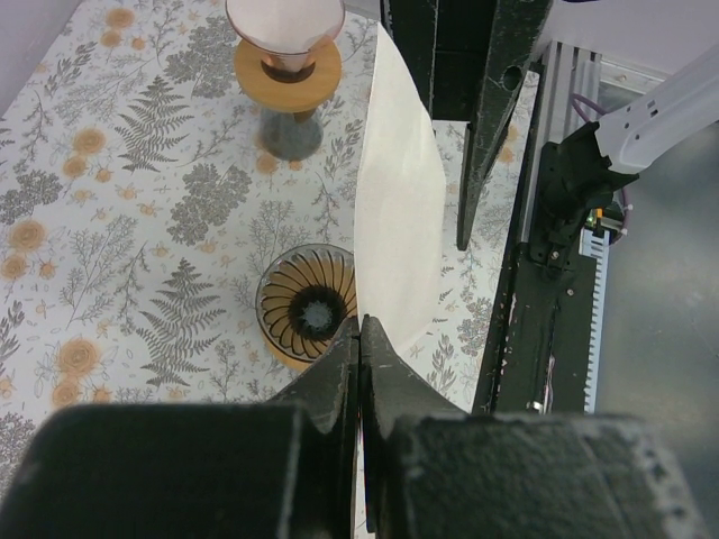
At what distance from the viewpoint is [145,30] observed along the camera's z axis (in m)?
0.654

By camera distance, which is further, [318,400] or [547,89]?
[547,89]

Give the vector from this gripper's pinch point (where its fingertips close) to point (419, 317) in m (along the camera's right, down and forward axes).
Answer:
(0.025, 0.001, 0.044)

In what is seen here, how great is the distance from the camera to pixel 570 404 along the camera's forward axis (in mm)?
550

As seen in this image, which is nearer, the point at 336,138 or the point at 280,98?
the point at 280,98

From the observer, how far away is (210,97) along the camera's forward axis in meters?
0.632

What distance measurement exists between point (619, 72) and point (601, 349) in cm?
47.6

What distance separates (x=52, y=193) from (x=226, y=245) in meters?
0.234

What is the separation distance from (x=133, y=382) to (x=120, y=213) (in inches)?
8.51

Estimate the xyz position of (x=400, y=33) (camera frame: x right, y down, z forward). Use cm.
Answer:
(1.4, -9.7, 17.9)

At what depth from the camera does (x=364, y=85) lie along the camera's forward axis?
26.33 inches

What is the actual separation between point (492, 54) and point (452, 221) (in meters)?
0.442

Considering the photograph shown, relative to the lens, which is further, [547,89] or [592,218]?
[547,89]

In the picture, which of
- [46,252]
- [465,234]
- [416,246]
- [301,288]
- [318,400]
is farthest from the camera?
[46,252]

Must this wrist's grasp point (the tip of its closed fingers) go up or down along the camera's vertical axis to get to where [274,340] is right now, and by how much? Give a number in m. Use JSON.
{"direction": "down", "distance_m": 0.041}

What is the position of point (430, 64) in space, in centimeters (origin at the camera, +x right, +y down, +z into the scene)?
(2.7, -8.8, 18.6)

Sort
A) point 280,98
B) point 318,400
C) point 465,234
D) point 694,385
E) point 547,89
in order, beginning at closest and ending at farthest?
point 318,400
point 465,234
point 280,98
point 694,385
point 547,89

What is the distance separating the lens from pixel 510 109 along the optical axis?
19.1 cm

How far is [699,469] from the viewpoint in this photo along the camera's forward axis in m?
0.546

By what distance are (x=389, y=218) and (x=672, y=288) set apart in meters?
0.637

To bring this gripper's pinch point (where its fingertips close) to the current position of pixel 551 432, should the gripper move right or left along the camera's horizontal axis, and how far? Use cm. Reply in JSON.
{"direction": "right", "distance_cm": 1.6}

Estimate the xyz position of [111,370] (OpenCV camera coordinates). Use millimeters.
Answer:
(-296, 115, 507)

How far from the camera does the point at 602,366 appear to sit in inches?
22.57

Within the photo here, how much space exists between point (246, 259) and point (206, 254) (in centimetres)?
5.1

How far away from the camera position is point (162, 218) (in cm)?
56.9

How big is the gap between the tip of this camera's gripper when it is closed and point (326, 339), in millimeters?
280

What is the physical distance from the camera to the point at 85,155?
58.3 cm
